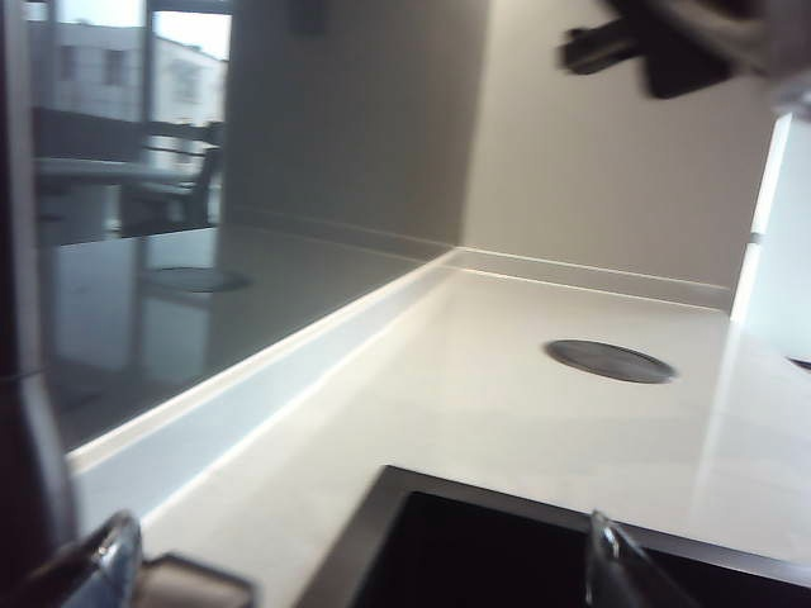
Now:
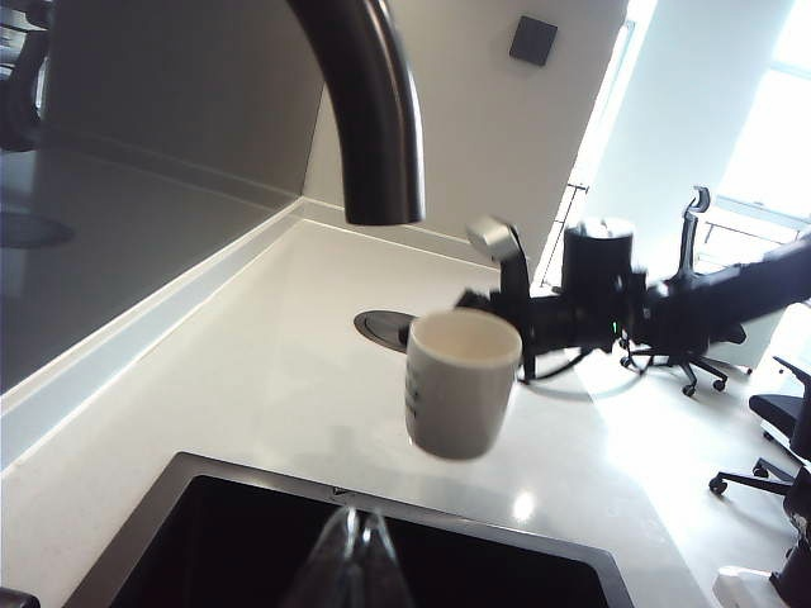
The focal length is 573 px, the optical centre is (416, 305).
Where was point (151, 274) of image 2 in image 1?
[336, 290]
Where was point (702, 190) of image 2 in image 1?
out of view
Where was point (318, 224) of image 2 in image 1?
[478, 273]
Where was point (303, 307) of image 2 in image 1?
[484, 338]
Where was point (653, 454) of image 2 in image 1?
out of view
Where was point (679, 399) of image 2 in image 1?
out of view
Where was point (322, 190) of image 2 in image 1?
[479, 240]
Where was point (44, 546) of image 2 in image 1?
[247, 559]
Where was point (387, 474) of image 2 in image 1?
[645, 500]
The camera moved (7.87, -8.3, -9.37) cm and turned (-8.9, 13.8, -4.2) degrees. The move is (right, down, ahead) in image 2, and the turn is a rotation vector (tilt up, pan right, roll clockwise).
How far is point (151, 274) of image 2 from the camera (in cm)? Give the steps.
Same point in image 1: (336, 290)
Lens distortion: small
With the camera's turn undone = (336, 290) rotated by (8.9, -13.8, 4.2) degrees = (189, 184)
Disparity in y = 184 - 274 = -90 px
Pixels from centre = 184 - 305 = -121 px
Depth = (focal length · move down - pixels from centre · move ahead) / disparity = (573 · (-8.3) - (-121) · (-9.37)) / (-90) = (-4755.9 - 1133.77) / (-90) = -5889.67 / (-90) = 65.4 cm
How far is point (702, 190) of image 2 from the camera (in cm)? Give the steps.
Same point in image 1: out of view, so can't triangulate
Estimated depth ≈ 313.3 cm
